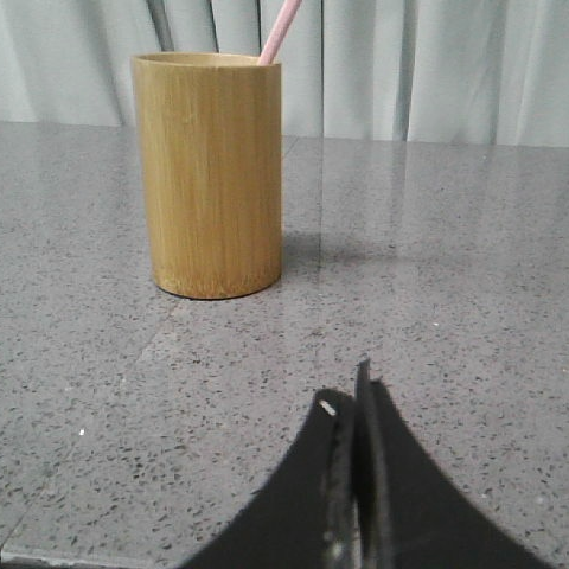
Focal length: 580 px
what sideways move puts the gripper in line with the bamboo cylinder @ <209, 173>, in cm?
Just about 7.5 cm to the left.
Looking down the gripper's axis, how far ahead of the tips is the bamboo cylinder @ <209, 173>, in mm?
Approx. 213 mm.
